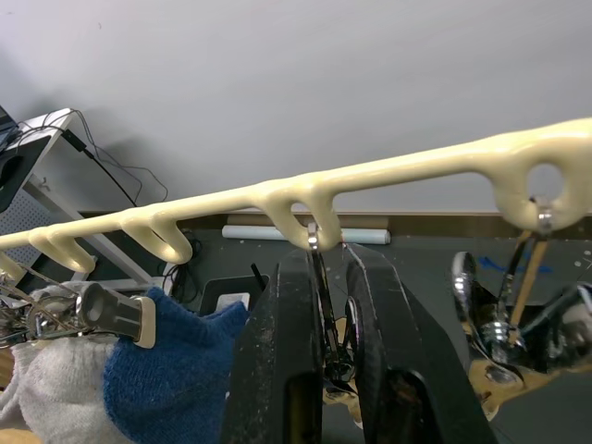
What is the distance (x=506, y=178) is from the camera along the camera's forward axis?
7.2 cm

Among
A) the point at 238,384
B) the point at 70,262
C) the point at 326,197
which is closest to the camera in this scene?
the point at 238,384

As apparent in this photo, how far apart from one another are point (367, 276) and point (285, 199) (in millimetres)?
26

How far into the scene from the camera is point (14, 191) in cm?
85.2

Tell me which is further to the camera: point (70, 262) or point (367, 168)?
point (70, 262)

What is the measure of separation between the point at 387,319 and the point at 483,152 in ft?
0.125

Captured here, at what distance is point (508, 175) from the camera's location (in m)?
0.072

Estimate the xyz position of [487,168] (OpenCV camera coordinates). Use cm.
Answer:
(3.8, -1.1, 7.2)

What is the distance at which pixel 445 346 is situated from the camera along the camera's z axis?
64 mm

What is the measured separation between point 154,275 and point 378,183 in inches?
54.15

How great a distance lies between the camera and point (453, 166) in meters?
0.072

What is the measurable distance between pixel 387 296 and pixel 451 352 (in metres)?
0.015

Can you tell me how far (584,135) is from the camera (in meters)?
0.068

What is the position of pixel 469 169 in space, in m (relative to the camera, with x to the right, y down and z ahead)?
(0.035, -0.011, 0.073)

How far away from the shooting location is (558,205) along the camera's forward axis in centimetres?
7.9

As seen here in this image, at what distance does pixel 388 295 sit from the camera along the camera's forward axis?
7.2 centimetres

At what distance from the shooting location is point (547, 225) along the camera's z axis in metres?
0.080

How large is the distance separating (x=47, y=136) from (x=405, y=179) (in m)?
1.119

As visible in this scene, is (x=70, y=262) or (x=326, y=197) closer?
(x=326, y=197)

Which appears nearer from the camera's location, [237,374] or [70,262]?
[237,374]

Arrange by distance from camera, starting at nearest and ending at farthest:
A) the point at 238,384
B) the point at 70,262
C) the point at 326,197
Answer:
the point at 238,384 < the point at 326,197 < the point at 70,262

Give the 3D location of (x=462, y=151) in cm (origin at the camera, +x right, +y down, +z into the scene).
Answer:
(3.3, -1.4, 7.1)
